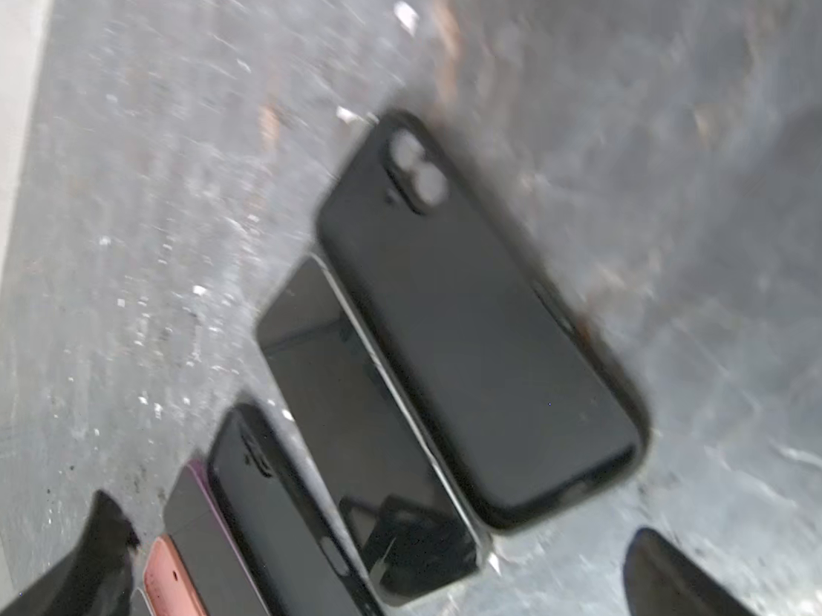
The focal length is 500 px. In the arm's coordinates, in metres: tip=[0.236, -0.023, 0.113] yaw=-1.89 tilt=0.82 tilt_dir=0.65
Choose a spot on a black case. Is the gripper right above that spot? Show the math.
Black case: pixel (474, 328)
Going straight down, the gripper lands at: (569, 411)
Gap right in the picture ≈ -0.036 m
Gap up in the picture ≈ 0.023 m
Picture right, in the arm's axes = (cos(yaw), sin(yaw)) = (cos(-1.89), sin(-1.89)) = (-0.314, -0.949)
Picture up, in the arm's axes = (-sin(yaw), cos(yaw)) = (0.949, -0.314)
Move = gap right × picture right + gap up × picture up = -0.036 × (-0.314, -0.949) + 0.023 × (0.949, -0.314) = (0.033, 0.027) m
New position = tip + move = (0.236, -0.023) + (0.033, 0.027) = (0.269, 0.004) m
Distance to move = √(0.033² + 0.027²) = 0.043 m
Lined up (within 0.02 m)? 0.043 ≥ 0.02, so no
